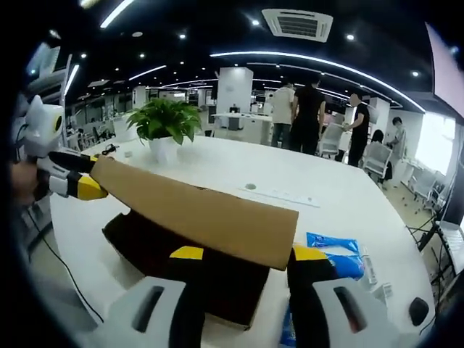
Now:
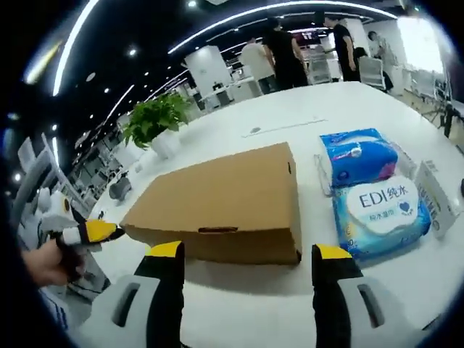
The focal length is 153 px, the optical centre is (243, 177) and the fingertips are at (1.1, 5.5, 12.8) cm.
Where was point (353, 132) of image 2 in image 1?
[336, 240]
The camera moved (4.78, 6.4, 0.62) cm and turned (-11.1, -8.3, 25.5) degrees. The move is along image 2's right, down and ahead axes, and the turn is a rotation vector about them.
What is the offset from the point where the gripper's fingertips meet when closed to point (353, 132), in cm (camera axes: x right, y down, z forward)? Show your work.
In image 1: (336, 240)
Lens distortion: too large to triangulate
Depth by eye ≈ 22.1 cm
Right of the camera ≈ 20.3 cm
Down from the camera ≈ -8.3 cm
From the fingertips = (right, down, depth) - fingertips = (20.3, -8.3, 22.1) - (1.1, 5.5, 12.8) = (19.2, -13.8, 9.3) cm
Between the fingers? no
